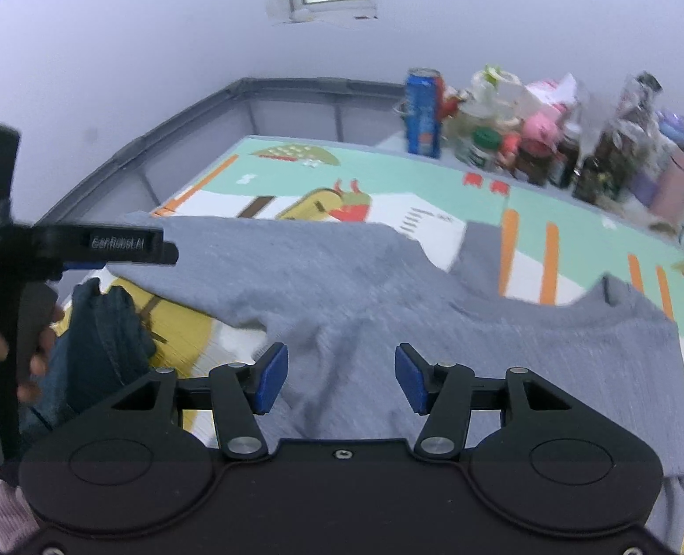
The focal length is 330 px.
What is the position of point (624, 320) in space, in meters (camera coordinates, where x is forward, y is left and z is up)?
(0.271, -0.319, -0.048)

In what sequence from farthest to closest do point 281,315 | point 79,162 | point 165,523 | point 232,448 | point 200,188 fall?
point 79,162 > point 200,188 > point 281,315 > point 232,448 > point 165,523

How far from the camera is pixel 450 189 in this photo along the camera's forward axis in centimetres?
48.6

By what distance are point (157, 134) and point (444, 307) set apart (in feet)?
4.36

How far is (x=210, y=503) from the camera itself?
0.133 feet

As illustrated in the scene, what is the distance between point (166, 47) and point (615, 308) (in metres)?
1.56

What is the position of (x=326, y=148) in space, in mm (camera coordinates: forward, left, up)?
(617, 31, 254)

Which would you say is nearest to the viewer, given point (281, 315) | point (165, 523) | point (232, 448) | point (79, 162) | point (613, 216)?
point (165, 523)

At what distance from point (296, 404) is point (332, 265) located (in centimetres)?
16.5

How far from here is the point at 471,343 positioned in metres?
0.29

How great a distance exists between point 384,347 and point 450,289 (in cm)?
9.9

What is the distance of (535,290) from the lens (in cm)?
34.8

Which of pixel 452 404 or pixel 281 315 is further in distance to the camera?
pixel 281 315

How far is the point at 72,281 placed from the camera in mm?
1025

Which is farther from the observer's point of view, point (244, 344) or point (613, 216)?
point (613, 216)

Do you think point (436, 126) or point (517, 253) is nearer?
point (517, 253)

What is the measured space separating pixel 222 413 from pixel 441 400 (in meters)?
0.05

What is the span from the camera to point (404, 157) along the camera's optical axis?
55.7 cm

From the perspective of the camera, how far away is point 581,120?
1.415ft

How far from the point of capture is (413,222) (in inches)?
17.58

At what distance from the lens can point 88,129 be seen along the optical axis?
863 mm

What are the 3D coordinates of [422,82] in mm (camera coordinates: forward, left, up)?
(451, -127, 311)

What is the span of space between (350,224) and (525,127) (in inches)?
15.14
